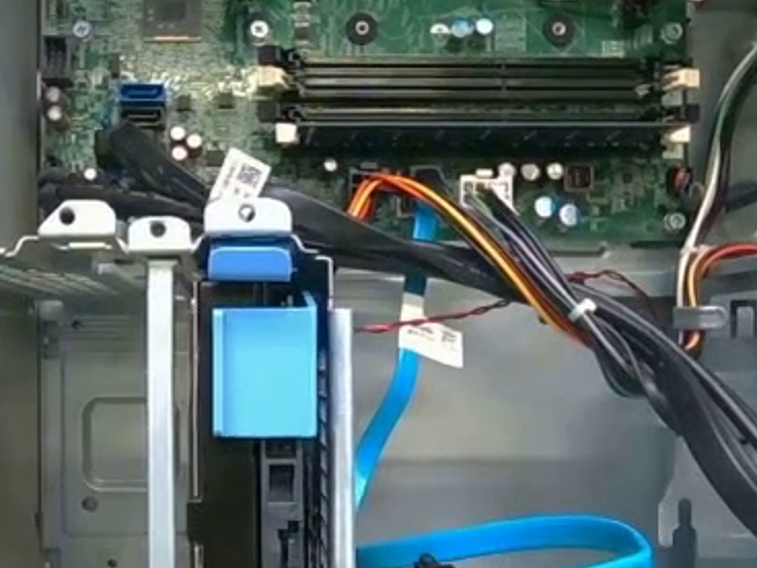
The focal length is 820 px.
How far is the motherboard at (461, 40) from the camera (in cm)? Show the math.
Physical span ≈ 24.2 cm
Opposite edges: (44, 37), (688, 43)
Apparent span = sqrt((688 - 44)^2 + (43 - 37)^2) = 644 px
Depth = focal length * physical span / apparent span = 820 * 24.2 / 644 = 30.8 cm
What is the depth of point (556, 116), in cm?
29.7
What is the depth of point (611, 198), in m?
0.308
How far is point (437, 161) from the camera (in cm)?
30.1
